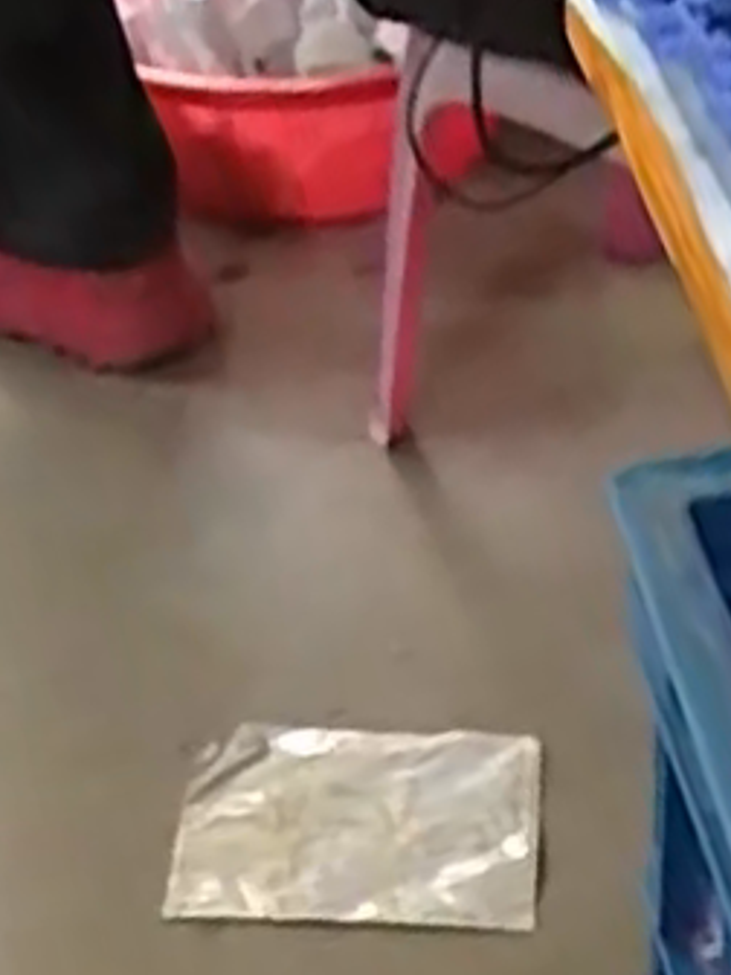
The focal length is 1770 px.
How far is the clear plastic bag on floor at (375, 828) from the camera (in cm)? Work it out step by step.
Endpoints: (178, 821), (541, 833)
Actual size ≈ 19.9 cm
Apparent size = √((541 − 178)² + (833 − 821)²) = 363 px
Distance = focal length × actual size ÷ apparent size = 1770 × 19.9 ÷ 363 = 97.0 cm
